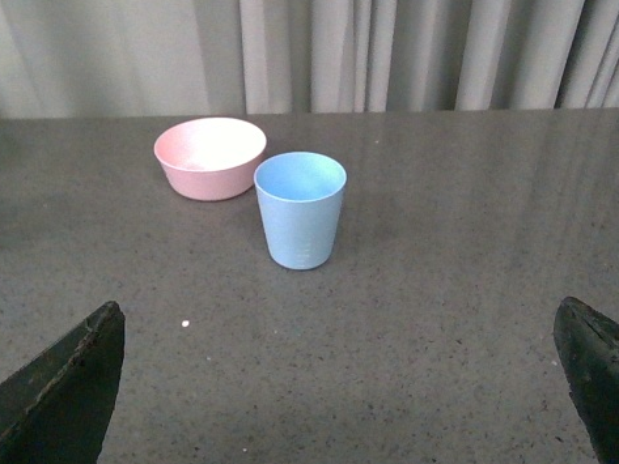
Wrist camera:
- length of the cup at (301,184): 103 mm
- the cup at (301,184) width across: 65 mm
